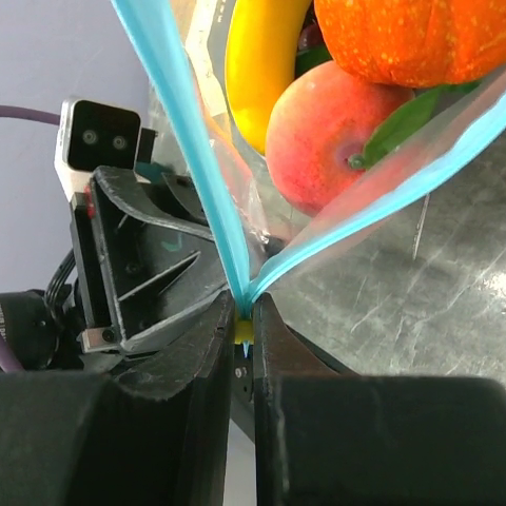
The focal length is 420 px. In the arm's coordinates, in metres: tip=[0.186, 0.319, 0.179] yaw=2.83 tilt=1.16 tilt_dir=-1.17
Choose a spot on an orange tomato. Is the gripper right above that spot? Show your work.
Orange tomato: at (421, 32)
Spot straight below the gripper: (489, 266)
Error right in the image ≈ 0.036 m, ignoring height (the point only appears left of the landing spot because of the viewpoint)
Error up in the image ≈ 0.091 m
Image right, in the arm's axes = (cos(yaw), sin(yaw)) = (cos(2.83), sin(2.83)) = (-0.952, 0.307)
Image up, in the arm's axes = (-sin(yaw), cos(yaw)) = (-0.307, -0.952)
Move = error right · image right + error up · image up = 0.036 · (-0.952, 0.307) + 0.091 · (-0.307, -0.952) = (-0.062, -0.076) m
New position = tip + move = (0.186, 0.319) + (-0.062, -0.076) = (0.124, 0.243) m
Distance to move = √((-0.062)² + (-0.076)²) = 0.098 m
Lined up (within 0.02 m)? 0.098 ≥ 0.02, so no
